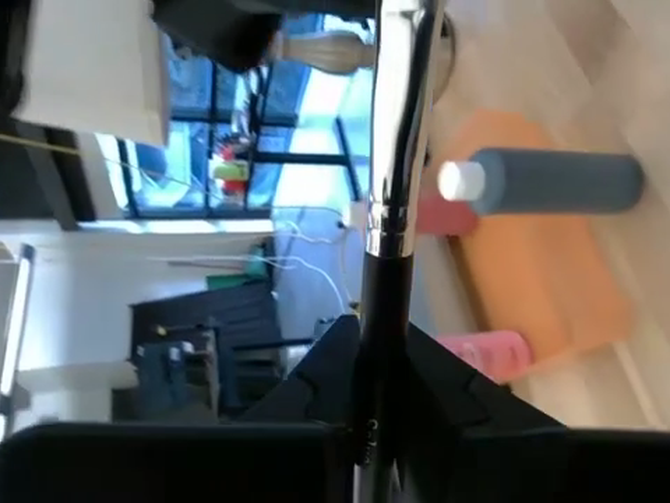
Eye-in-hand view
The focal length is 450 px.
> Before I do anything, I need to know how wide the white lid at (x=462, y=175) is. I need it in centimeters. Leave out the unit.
3.3
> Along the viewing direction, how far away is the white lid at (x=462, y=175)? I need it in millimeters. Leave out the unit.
313
